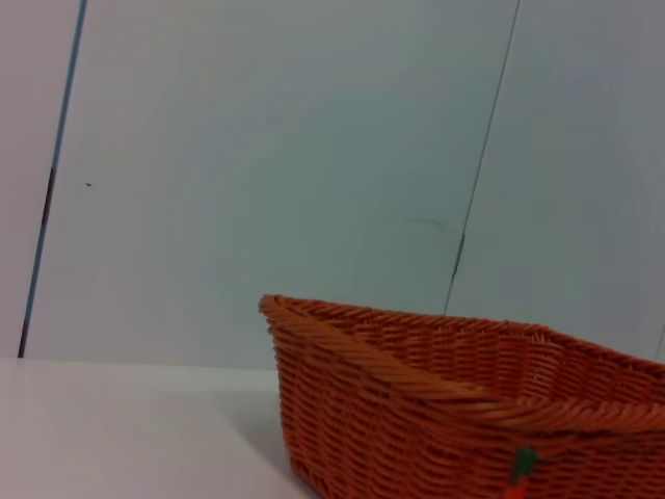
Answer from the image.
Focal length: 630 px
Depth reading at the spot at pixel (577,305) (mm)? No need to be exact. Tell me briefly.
Approximately 706 mm.
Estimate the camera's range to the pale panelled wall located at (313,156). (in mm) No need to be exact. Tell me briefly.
Close to 527 mm.
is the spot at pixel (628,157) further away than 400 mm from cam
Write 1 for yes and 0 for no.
1
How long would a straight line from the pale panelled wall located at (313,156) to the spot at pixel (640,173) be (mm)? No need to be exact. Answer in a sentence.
I get 392 mm.
